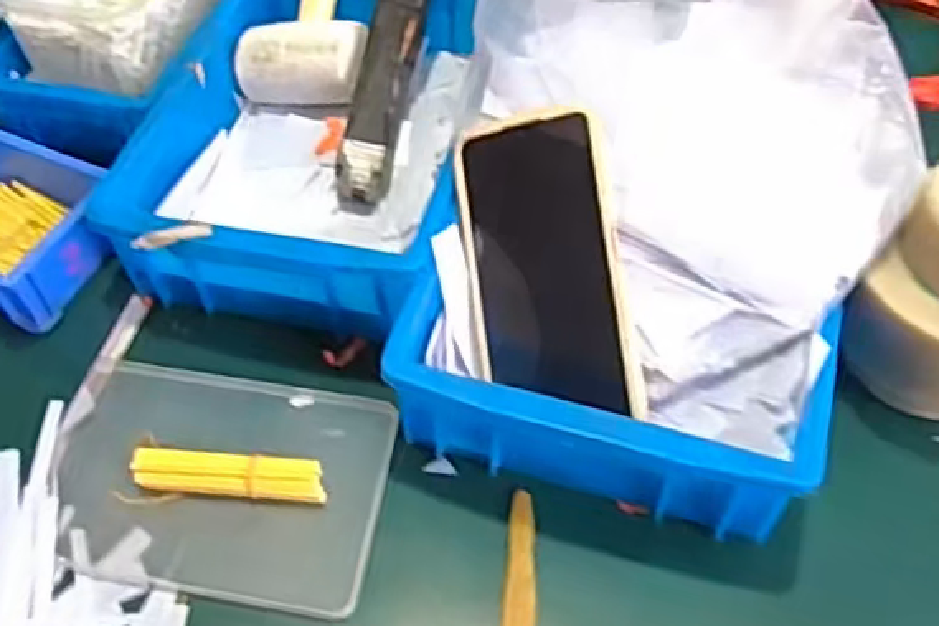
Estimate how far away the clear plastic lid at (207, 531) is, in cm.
49.9
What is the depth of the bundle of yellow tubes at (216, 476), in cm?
48.9
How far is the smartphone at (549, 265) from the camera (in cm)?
47.3
